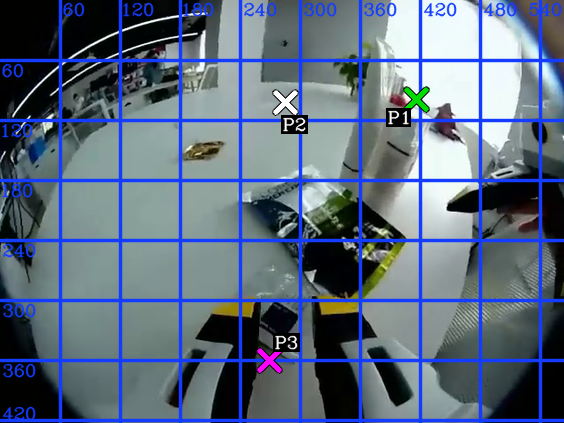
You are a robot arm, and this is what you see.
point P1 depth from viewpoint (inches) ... 59.3
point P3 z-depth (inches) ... 3.8
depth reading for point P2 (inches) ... 20.8
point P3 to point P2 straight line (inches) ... 24.6
